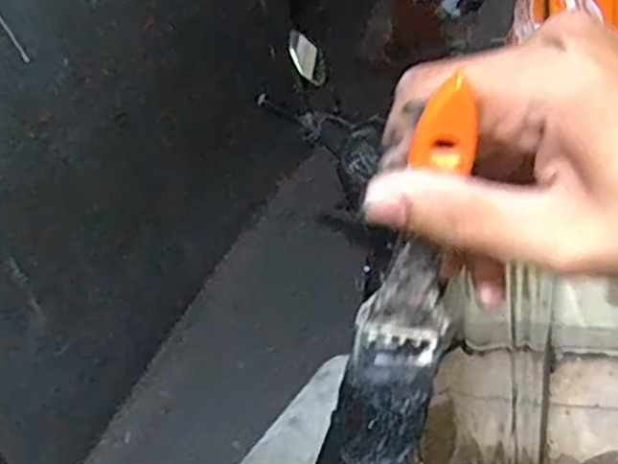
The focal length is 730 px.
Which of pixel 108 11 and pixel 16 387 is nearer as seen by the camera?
pixel 16 387

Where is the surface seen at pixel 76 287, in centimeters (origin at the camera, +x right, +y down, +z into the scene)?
(-66.5, 16.4, 227.2)

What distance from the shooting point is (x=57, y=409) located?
2184 mm

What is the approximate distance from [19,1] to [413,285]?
2027 mm

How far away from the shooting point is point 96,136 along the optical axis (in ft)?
7.643

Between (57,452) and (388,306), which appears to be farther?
(57,452)

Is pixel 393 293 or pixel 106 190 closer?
pixel 393 293

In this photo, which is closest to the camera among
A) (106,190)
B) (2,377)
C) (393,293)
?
(393,293)

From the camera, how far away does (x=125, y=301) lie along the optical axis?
7.897 ft

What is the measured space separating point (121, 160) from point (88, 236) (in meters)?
0.268

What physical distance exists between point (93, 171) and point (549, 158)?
2.220m

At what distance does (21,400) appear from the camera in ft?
6.919

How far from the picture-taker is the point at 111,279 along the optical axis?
7.767ft

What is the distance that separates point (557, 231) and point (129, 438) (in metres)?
2.200

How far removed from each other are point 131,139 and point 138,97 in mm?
151

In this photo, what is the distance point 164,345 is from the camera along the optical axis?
8.094ft

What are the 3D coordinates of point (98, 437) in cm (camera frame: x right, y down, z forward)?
(-60.5, 60.6, 225.7)

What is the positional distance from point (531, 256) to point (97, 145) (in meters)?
2.225

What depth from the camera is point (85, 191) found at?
2.291 m

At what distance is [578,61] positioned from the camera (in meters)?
0.204

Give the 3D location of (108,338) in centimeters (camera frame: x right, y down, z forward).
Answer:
(-59.3, 32.7, 233.8)

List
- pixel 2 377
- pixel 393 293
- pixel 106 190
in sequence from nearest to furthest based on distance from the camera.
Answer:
pixel 393 293
pixel 2 377
pixel 106 190

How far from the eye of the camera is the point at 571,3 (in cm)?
122.5
